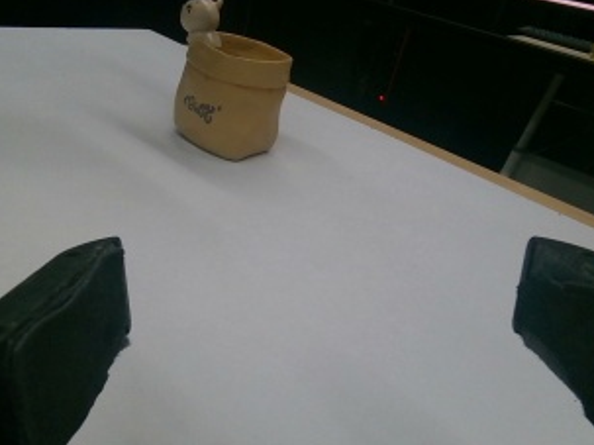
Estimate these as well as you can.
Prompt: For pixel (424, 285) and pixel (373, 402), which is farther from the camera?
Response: pixel (424, 285)

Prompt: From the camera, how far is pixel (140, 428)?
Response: roughly 0.141 m

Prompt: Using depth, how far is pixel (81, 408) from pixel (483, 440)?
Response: roughly 0.155 m

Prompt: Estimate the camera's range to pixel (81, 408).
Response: roughly 0.071 m

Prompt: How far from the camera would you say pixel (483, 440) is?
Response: roughly 0.167 m

